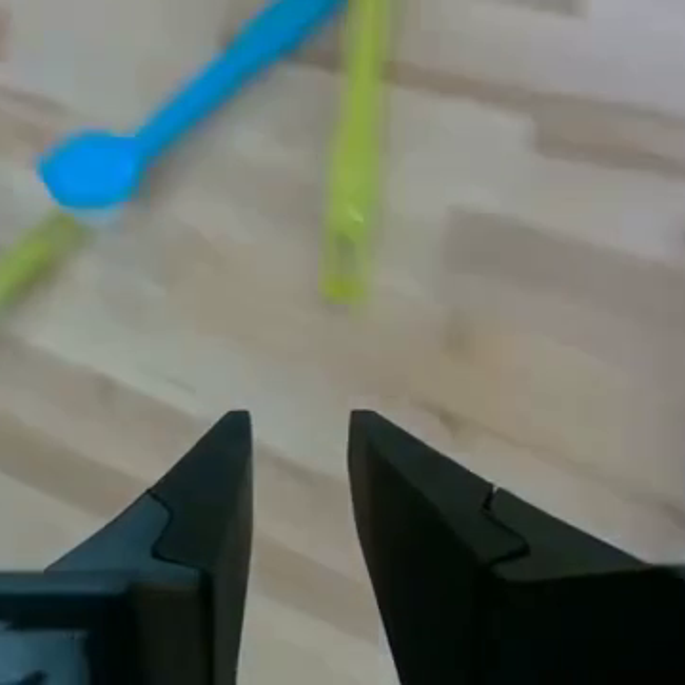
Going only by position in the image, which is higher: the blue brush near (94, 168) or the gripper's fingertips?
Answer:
the blue brush near (94, 168)
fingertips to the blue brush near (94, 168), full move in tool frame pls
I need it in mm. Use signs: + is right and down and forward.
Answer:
-87, -28, +209
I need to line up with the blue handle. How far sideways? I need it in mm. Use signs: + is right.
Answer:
-35
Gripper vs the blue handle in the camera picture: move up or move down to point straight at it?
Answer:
up
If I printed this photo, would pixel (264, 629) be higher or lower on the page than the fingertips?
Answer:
lower
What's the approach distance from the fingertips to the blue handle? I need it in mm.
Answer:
226
